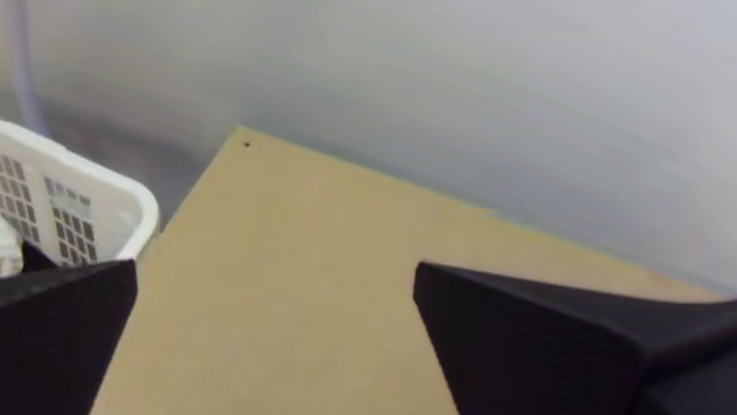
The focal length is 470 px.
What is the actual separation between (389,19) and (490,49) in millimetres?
118

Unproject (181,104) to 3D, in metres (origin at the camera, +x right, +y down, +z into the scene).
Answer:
(-0.263, -0.144, 0.617)

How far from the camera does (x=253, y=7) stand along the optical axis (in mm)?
498

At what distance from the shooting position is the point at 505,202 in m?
0.637

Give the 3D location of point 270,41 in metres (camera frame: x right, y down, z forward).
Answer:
(-0.114, -0.197, 0.528)

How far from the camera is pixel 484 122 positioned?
1.840 feet

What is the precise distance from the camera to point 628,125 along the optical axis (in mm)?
522

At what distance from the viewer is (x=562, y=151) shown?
56.7 cm

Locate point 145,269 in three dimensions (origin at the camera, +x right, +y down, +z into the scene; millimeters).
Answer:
(-199, 60, 392)

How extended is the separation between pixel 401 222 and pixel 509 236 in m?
0.134

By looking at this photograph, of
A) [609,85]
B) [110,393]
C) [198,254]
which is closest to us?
[110,393]

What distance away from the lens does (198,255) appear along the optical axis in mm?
418

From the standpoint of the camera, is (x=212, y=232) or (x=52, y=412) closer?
(x=52, y=412)

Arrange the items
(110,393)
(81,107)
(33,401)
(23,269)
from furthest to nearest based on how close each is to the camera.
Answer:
(81,107), (23,269), (110,393), (33,401)

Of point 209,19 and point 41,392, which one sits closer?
point 41,392

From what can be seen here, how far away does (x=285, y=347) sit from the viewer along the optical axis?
15.07 inches

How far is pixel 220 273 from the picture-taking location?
413mm

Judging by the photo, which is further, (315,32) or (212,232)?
(315,32)

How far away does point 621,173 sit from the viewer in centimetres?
56.9

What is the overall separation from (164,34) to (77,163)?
208 mm

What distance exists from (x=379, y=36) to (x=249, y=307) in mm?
320

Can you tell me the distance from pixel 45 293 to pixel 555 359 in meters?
0.079

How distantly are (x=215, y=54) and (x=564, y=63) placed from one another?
1.395ft
